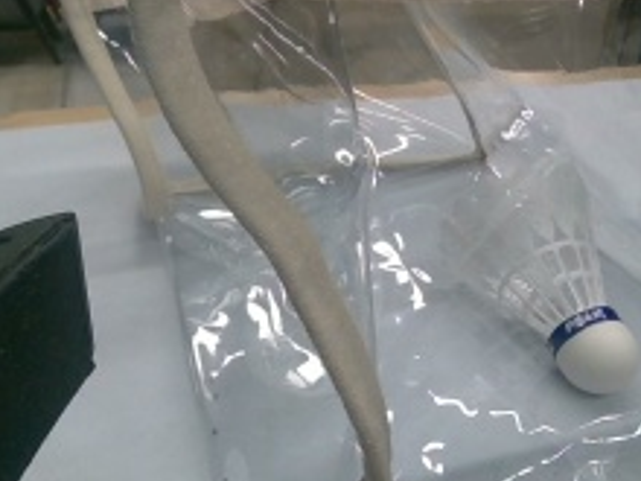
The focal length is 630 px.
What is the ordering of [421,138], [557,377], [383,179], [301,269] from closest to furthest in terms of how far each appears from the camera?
[301,269]
[557,377]
[383,179]
[421,138]

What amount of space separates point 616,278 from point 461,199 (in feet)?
0.297

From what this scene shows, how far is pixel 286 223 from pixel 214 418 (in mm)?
133

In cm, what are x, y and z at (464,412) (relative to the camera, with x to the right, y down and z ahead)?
(4.8, 5.7, 21.1)

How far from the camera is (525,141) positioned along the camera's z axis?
17.38 inches

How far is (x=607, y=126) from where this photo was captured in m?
0.475

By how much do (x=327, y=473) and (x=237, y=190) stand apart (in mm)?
123

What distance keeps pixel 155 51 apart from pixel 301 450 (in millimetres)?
139

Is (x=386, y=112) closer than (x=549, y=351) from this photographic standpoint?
No

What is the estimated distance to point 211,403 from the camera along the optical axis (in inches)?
8.53

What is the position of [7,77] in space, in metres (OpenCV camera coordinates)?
(-1.364, -0.713, 2.756)

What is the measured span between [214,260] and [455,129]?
0.791 feet

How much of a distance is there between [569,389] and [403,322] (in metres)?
0.066

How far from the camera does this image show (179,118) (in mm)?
100

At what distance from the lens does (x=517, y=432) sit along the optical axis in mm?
204

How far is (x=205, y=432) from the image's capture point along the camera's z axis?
20.7cm

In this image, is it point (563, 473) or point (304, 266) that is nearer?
point (304, 266)

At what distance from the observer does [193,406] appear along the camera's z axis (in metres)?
0.217

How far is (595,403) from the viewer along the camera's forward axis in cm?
21.5

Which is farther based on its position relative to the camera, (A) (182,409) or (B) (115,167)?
(B) (115,167)

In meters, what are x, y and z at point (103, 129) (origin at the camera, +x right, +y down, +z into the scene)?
(-0.146, -0.075, 0.427)

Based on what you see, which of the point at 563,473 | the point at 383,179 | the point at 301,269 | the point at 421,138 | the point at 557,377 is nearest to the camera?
the point at 301,269

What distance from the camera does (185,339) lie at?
245 mm
